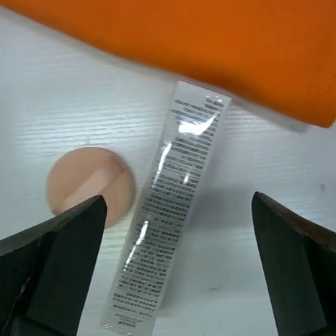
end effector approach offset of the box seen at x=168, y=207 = 0.6 inches
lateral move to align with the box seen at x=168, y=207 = 0.3 inches left
